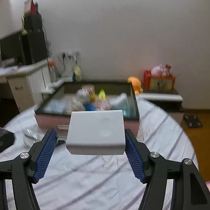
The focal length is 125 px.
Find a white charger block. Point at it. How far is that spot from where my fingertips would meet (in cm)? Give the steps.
Where the fingertips would meet: at (89, 133), depth ~ 12.9 cm
White charger block: at (96, 132), depth ~ 10.0 cm
Ahead = object depth - fingertip depth = 10.0 - 12.9 = -2.9 cm
Right of the fingertips ~ 0.5 cm
Down from the fingertips ~ -0.9 cm
Straight-line distance = sqrt(ahead**2 + right**2 + down**2) = sqrt((-2.9)**2 + 0.5**2 + (-0.9)**2) = 3.1 cm
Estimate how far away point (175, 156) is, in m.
0.200
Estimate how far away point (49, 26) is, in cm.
126.8
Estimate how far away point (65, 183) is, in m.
0.191
